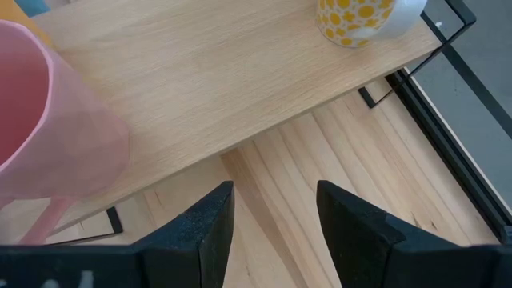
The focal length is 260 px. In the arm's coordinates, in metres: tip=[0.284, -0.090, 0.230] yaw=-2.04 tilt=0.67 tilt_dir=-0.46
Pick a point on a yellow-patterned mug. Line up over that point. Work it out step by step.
Yellow-patterned mug: at (354, 21)
Where the gripper would land: (265, 215)
Offset right in the picture ≈ 0.065 m
Offset up in the picture ≈ 0.136 m
Picture right, in the arm's axes = (cos(yaw), sin(yaw)) = (cos(-2.04), sin(-2.04)) = (-0.452, -0.892)
Picture up, in the arm's axes = (-sin(yaw), cos(yaw)) = (0.892, -0.452)
Move = offset right × picture right + offset up × picture up = 0.065 × (-0.452, -0.892) + 0.136 × (0.892, -0.452) = (0.092, -0.119) m
Target = tip + move = (0.284, -0.090) + (0.092, -0.119) = (0.376, -0.209) m
Distance to move = √(0.092² + (-0.119)²) = 0.150 m
Lined up already (within 0.02 m)? 0.150 ≥ 0.02, so no
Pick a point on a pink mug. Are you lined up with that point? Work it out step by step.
Pink mug: at (65, 136)
Where the gripper would land: (265, 215)
Offset right in the picture ≈ -0.104 m
Offset up in the picture ≈ 0.027 m
Picture right, in the arm's axes = (cos(yaw), sin(yaw)) = (cos(-2.04), sin(-2.04)) = (-0.452, -0.892)
Picture up, in the arm's axes = (-sin(yaw), cos(yaw)) = (0.892, -0.452)
Move = offset right × picture right + offset up × picture up = -0.104 × (-0.452, -0.892) + 0.027 × (0.892, -0.452) = (0.071, 0.081) m
Target = tip + move = (0.284, -0.090) + (0.071, 0.081) = (0.355, -0.009) m
Distance to move = √(0.071² + 0.081²) = 0.108 m
Lined up (within 0.02 m)? 0.108 ≥ 0.02, so no
